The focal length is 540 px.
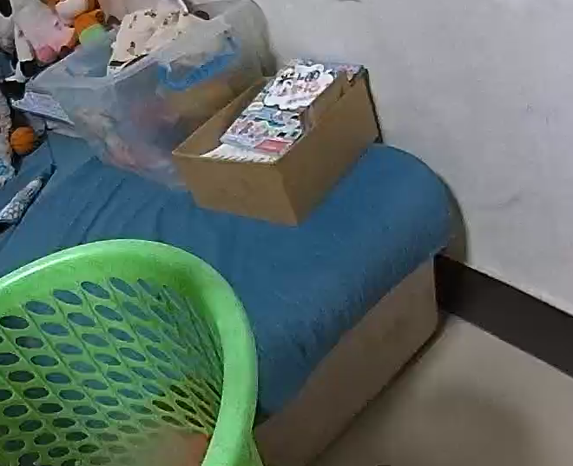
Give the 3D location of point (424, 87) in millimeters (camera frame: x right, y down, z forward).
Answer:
(207, -220, 763)

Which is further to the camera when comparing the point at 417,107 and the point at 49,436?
the point at 417,107

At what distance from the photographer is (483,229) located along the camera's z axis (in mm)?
837

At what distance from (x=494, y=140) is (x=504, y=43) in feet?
0.50

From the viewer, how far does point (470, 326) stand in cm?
97.5

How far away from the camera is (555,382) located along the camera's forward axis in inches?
32.73

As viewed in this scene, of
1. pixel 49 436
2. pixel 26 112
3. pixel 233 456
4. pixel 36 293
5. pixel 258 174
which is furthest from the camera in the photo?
pixel 26 112

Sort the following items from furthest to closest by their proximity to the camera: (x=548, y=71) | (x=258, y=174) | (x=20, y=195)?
(x=20, y=195) → (x=258, y=174) → (x=548, y=71)

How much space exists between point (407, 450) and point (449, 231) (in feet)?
1.17

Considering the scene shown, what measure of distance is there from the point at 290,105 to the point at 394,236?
26.8cm

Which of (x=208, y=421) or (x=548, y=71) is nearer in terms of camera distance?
(x=208, y=421)

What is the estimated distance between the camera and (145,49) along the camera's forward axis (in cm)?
89.2

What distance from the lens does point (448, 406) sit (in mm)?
853

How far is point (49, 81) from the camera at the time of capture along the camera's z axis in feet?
3.17

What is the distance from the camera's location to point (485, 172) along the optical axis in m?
0.77

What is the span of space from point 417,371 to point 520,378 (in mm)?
192

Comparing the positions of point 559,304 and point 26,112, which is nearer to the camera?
point 559,304

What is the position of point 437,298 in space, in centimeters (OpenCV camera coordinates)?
(29.2, 11.6, 99.8)

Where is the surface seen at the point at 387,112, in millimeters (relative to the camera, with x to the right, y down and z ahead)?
(166, -198, 851)

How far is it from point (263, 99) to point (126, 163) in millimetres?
313

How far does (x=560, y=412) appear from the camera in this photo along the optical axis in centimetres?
78.3

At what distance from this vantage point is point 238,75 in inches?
36.03

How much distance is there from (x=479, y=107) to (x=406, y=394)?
49.5cm
